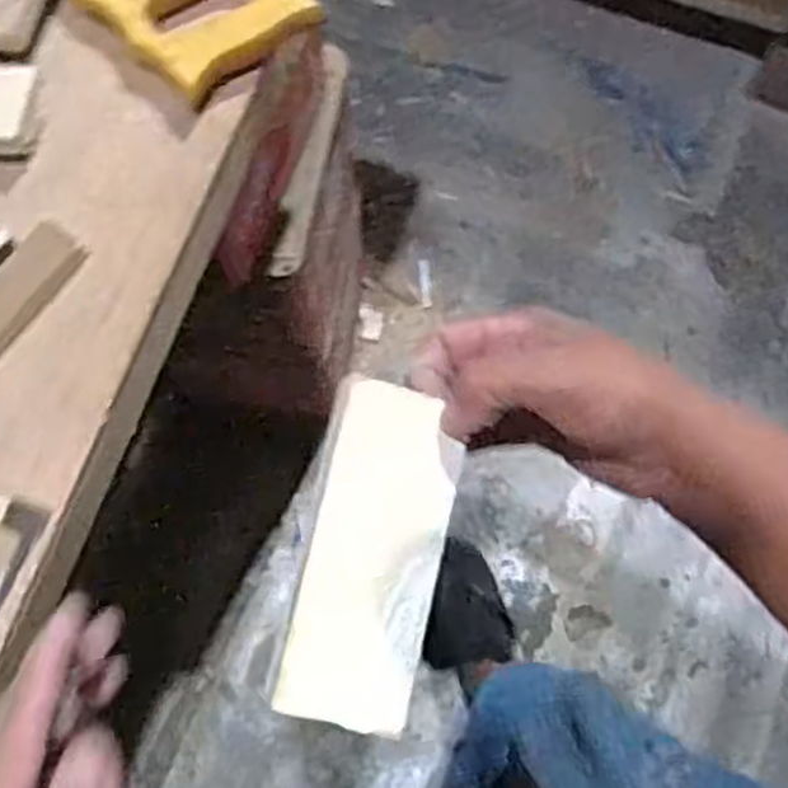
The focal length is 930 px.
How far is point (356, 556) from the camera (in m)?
0.36
